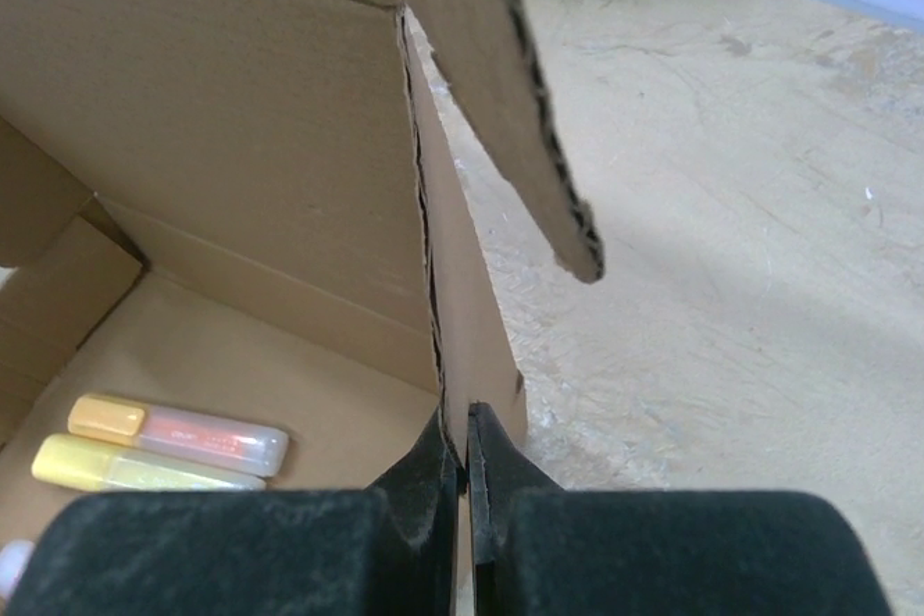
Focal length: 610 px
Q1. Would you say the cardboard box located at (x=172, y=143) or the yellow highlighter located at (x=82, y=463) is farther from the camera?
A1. The yellow highlighter

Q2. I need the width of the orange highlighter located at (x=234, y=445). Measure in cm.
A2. ~2.3 cm

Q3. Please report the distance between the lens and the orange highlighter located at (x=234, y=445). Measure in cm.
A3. ~29.7 cm

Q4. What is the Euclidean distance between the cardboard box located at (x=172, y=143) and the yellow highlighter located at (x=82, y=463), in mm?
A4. ~198 mm

